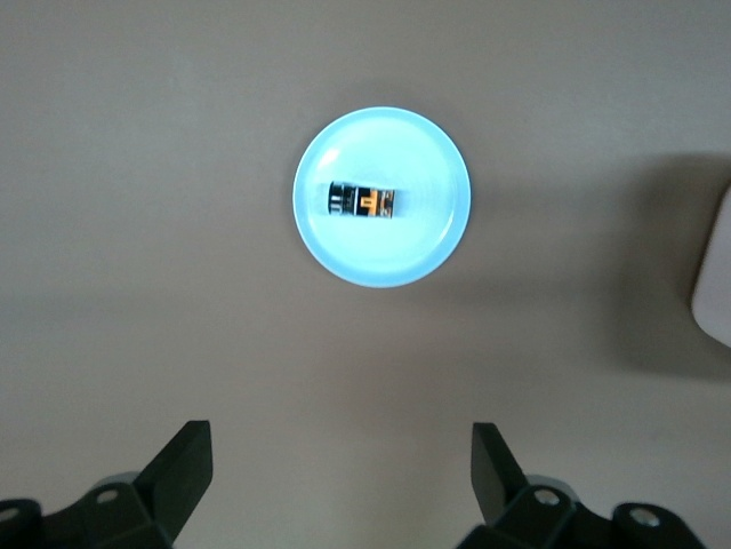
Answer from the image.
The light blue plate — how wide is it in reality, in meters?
0.186 m.
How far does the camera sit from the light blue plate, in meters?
0.459 m.
